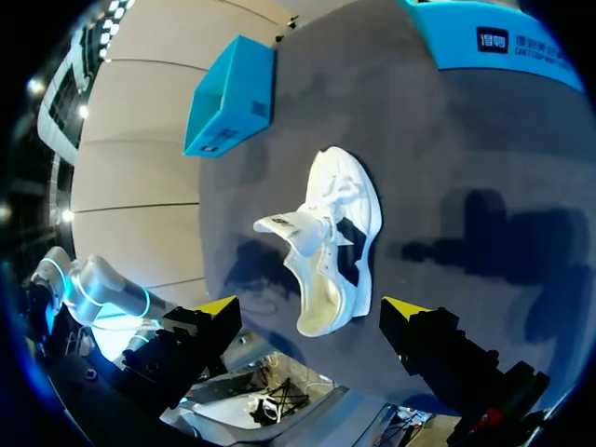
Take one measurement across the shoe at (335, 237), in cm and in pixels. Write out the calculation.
Real size ~ 15.5 cm
Edge pixels: (284, 260), (381, 218)
Size in pixels = sqrt((381 - 284)**2 + (260 - 218)**2) = 106 px
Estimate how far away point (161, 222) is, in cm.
142.2
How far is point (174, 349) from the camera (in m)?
0.044
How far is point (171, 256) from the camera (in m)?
1.526
